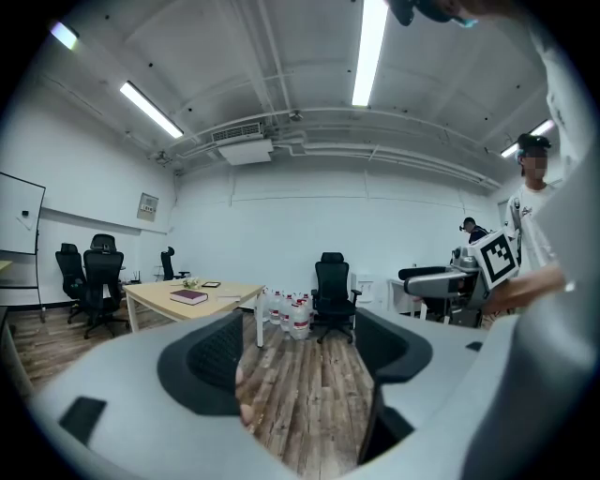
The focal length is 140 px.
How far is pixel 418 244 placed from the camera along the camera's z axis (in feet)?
6.901

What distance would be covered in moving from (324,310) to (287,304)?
53.5 cm

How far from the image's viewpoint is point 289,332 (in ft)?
5.816

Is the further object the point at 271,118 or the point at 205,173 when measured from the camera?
the point at 205,173

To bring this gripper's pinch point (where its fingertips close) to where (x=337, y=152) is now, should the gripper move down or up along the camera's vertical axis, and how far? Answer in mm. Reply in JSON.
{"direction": "up", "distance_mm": 1469}

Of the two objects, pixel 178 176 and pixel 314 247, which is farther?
pixel 178 176

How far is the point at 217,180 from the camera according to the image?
8.919ft

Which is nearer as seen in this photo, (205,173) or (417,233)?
(417,233)

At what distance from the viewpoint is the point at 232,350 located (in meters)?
0.066

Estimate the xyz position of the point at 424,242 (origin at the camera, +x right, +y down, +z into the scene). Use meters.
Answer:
(2.270, 0.018, 2.093)

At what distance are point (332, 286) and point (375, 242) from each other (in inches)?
41.24

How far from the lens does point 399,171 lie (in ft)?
7.454

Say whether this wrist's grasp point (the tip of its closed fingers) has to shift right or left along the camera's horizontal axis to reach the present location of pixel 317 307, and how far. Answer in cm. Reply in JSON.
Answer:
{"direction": "right", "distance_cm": 21.6}

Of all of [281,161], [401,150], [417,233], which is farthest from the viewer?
[281,161]

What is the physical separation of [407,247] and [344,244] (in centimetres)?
115.6

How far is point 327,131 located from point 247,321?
360.0 centimetres

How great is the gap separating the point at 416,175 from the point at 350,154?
156.5 centimetres

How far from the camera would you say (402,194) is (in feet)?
7.322

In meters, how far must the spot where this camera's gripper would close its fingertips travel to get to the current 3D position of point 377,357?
0.062

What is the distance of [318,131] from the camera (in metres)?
2.202

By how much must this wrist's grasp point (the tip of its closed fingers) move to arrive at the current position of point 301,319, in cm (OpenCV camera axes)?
(0.9, 92.6, 152.8)

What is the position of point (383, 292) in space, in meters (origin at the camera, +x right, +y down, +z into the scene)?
(1.417, 0.859, 2.108)

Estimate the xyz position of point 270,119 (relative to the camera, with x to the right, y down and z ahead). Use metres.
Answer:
(-0.467, -1.931, 1.797)

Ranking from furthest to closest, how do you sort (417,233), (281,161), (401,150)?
(281,161), (417,233), (401,150)

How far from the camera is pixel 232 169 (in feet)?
8.792

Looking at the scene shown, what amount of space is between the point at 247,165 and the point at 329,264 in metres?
2.563

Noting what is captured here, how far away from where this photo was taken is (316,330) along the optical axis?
6.009 feet
